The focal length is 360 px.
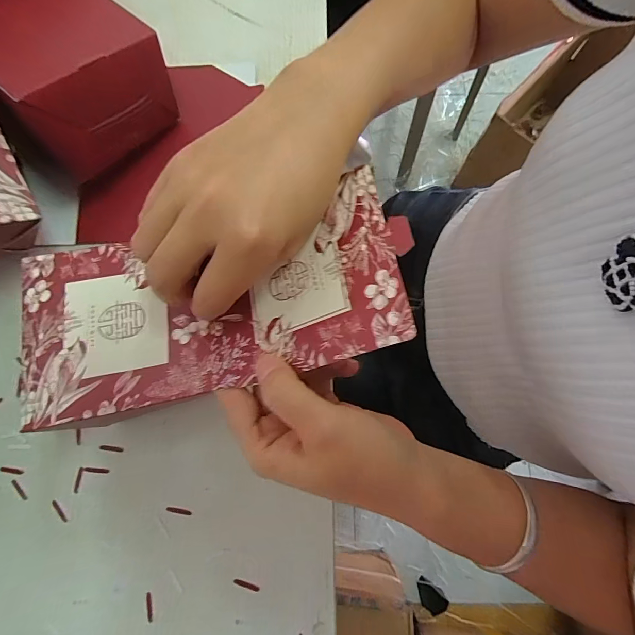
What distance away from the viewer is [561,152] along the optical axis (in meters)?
0.23

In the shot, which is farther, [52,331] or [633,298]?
[52,331]

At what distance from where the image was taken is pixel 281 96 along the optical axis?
16.7 centimetres

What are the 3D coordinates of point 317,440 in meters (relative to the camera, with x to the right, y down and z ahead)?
(0.000, 0.054, 0.156)

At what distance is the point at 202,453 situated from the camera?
0.846 ft

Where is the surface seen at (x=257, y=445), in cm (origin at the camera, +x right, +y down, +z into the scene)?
(-2.8, 6.0, 16.9)

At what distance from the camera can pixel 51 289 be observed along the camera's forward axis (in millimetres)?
206

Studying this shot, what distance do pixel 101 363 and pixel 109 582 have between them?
0.16 metres

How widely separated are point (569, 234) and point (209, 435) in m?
0.28

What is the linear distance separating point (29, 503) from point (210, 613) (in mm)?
145

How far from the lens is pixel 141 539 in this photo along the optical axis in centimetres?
24.2

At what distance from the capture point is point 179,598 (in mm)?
234

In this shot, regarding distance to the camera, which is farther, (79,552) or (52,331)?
(79,552)

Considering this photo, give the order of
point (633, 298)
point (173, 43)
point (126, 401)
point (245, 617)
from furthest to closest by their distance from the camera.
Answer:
point (173, 43) → point (245, 617) → point (126, 401) → point (633, 298)

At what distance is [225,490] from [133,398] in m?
0.11

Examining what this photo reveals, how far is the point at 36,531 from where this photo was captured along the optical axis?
0.24 metres

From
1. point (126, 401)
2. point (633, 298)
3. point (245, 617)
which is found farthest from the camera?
point (245, 617)

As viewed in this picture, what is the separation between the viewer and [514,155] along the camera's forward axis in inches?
38.40

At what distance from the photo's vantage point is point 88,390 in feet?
0.62

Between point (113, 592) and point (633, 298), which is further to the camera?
point (113, 592)

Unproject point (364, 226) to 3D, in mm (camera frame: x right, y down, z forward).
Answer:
(23, -45, 179)

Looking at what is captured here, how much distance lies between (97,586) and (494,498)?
262mm

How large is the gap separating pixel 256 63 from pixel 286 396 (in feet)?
1.00
